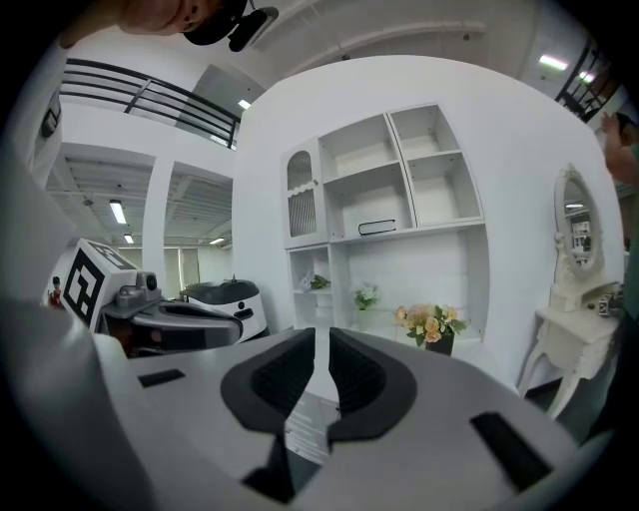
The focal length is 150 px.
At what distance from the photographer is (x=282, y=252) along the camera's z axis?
4.119 feet

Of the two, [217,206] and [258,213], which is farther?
[217,206]

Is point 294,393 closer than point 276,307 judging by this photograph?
Yes

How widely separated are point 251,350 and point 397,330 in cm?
85.0

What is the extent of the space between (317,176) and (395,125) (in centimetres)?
54.1

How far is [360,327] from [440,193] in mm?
888

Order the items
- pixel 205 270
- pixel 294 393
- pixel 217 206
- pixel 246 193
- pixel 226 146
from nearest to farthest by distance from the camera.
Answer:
pixel 294 393 < pixel 246 193 < pixel 226 146 < pixel 217 206 < pixel 205 270

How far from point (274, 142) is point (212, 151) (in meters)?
0.94

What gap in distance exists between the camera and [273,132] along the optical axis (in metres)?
1.30

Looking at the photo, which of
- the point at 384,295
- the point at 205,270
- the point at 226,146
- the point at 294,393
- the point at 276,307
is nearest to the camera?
the point at 294,393

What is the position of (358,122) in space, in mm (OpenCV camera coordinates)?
(199, -736, 647)

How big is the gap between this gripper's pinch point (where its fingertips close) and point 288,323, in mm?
1311

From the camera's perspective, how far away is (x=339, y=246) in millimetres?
869

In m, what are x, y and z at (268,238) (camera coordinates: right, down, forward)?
(-0.501, -0.179, 1.342)

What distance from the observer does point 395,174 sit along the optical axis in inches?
26.67

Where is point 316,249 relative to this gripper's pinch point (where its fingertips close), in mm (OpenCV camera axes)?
(-27, -98, 704)

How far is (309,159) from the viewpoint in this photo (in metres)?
0.80

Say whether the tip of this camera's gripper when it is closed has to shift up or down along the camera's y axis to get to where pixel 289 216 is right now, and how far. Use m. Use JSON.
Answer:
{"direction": "up", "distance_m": 0.300}

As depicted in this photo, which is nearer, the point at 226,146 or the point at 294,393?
the point at 294,393

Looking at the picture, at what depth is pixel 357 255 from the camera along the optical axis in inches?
36.87

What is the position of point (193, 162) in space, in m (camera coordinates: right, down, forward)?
(-1.496, -1.105, 1.256)

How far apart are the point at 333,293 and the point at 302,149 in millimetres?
877

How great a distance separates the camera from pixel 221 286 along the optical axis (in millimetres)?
925

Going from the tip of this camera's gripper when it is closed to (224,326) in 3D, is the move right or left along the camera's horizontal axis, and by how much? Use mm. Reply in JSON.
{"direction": "left", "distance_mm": 89}

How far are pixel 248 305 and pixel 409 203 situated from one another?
118.2 cm

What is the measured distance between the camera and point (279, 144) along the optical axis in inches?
49.06

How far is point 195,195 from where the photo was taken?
213.9cm
